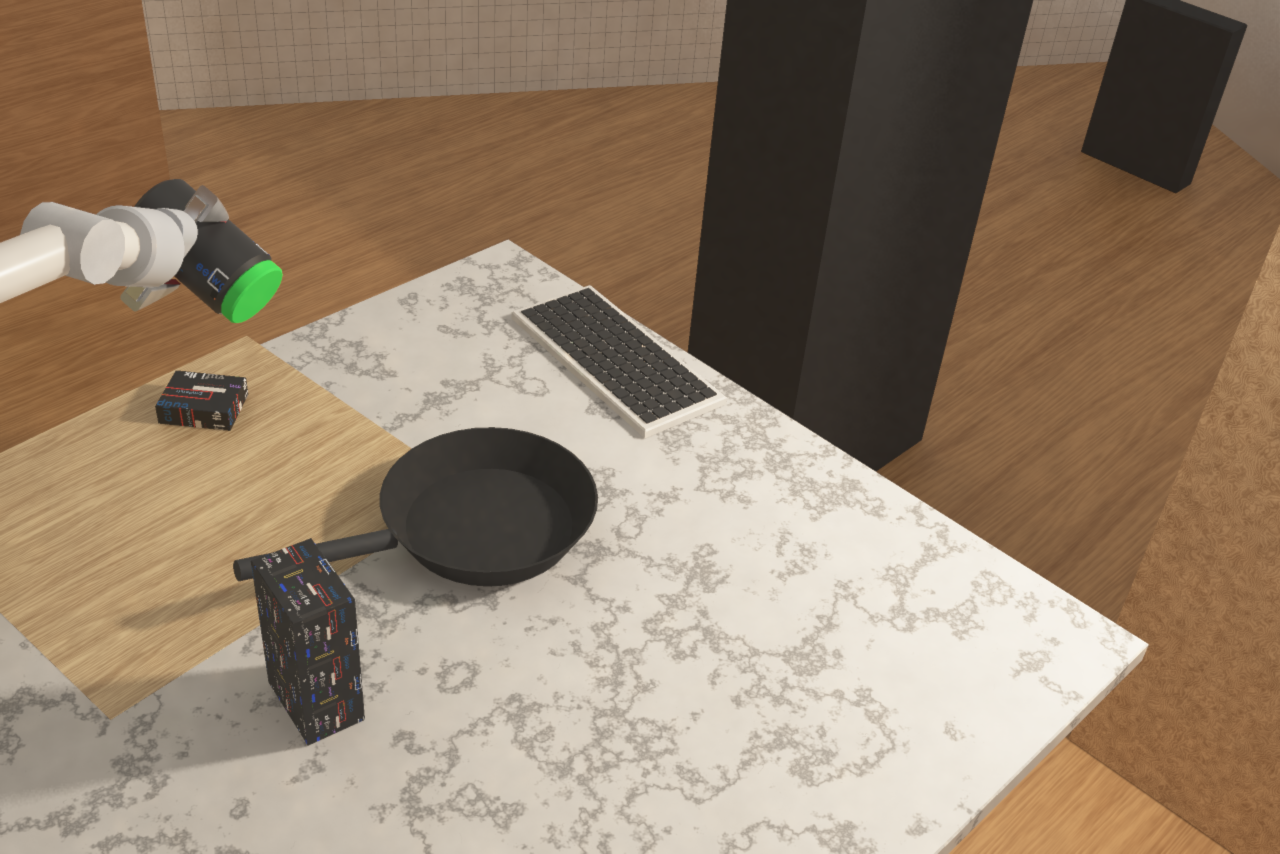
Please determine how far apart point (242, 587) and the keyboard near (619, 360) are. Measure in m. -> 0.57 meters
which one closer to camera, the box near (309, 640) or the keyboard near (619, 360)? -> the box
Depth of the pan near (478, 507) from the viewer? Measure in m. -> 1.58 meters
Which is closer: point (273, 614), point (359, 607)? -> point (273, 614)
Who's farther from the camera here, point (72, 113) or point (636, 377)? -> point (72, 113)
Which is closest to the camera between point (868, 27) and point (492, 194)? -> point (868, 27)
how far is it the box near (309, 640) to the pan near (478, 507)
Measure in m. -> 0.38 meters
